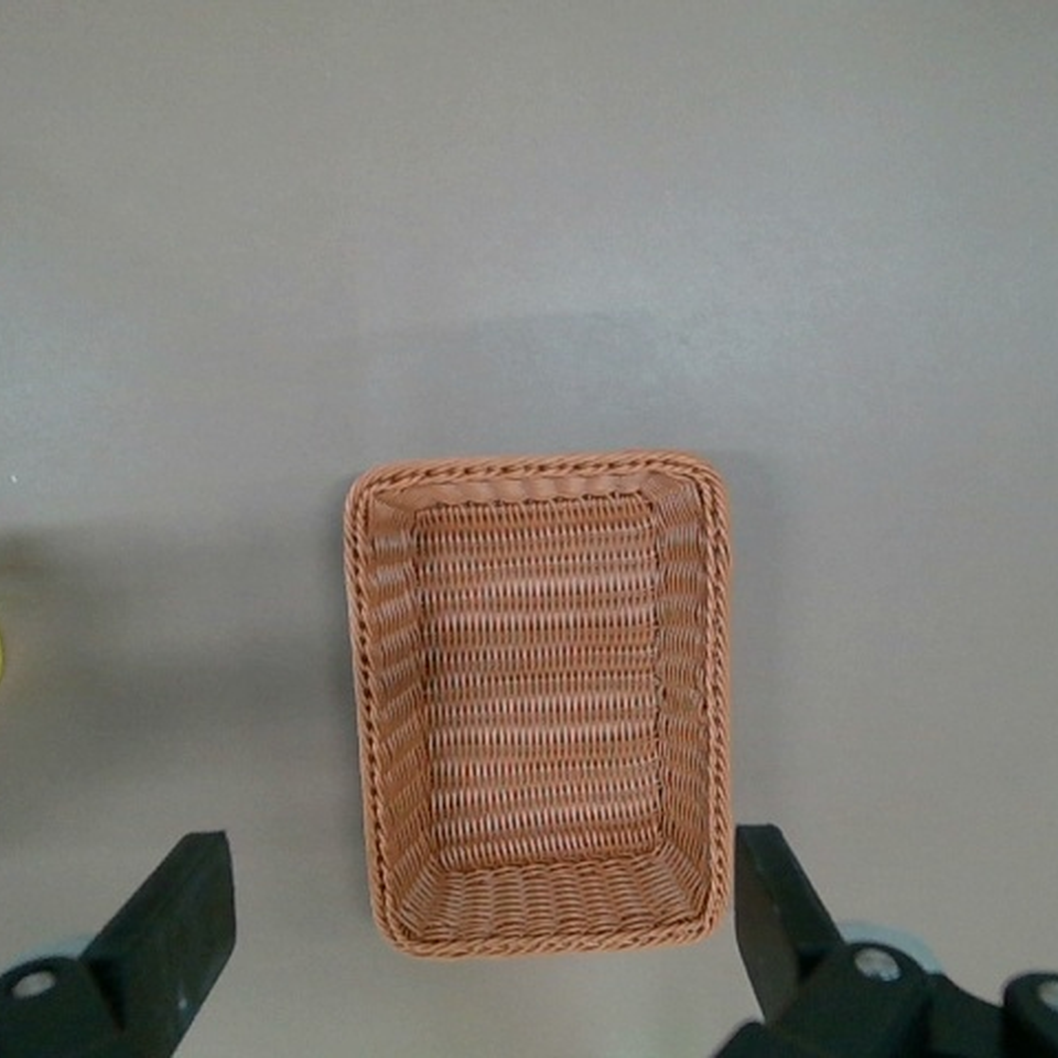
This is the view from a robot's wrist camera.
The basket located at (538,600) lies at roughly 60.4cm from the camera.
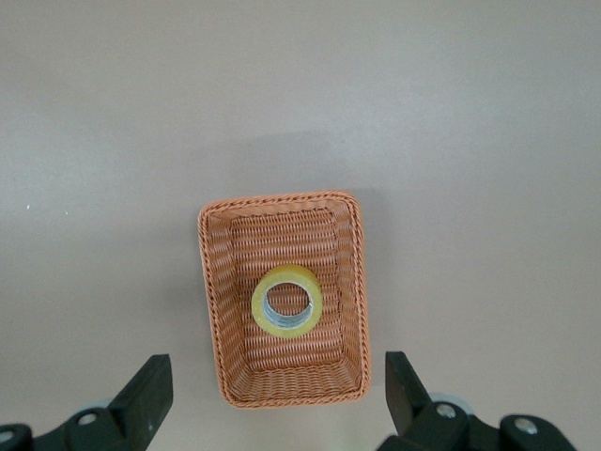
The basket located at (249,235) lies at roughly 60.1cm from the camera.
